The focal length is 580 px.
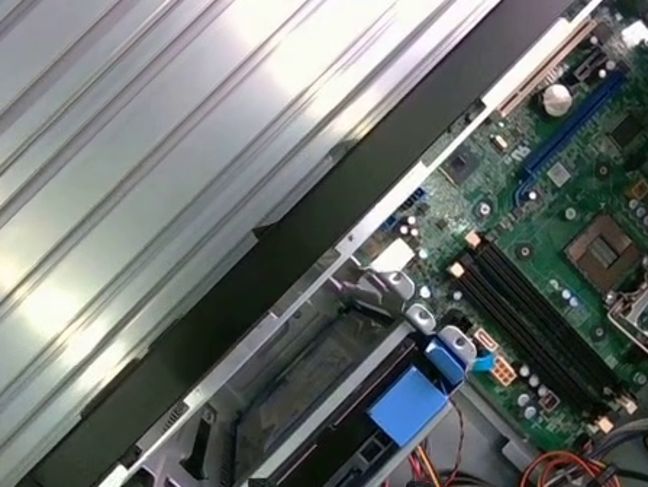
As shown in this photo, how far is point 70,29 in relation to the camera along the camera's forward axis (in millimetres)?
359

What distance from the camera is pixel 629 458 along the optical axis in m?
0.395

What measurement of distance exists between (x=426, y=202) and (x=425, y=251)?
0.031m

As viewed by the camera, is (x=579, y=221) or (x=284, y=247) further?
(x=579, y=221)

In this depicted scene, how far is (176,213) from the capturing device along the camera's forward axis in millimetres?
367

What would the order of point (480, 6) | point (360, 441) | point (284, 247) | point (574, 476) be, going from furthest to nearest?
point (480, 6) > point (574, 476) > point (360, 441) > point (284, 247)

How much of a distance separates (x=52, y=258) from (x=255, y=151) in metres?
0.146

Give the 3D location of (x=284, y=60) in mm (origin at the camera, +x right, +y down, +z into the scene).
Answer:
(-26, -118, 378)

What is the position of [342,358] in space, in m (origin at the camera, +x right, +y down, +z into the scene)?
(0.009, 0.057, 0.281)

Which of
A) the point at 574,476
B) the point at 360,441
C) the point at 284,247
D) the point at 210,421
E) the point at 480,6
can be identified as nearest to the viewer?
the point at 284,247

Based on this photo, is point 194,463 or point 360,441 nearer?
point 360,441

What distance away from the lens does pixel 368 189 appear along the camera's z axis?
204 millimetres

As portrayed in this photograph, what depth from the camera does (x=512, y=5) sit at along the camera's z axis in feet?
0.696

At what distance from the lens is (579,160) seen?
15.07 inches

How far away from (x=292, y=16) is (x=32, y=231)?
215mm

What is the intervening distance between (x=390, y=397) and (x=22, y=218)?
0.265 metres

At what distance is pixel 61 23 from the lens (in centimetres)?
35.9

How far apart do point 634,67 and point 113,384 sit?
378mm

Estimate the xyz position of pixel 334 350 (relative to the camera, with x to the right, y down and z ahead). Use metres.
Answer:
(0.005, 0.058, 0.307)

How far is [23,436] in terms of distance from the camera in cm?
35.1

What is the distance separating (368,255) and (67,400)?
214 millimetres

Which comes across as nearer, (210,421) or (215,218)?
(210,421)

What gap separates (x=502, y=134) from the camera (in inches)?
14.80
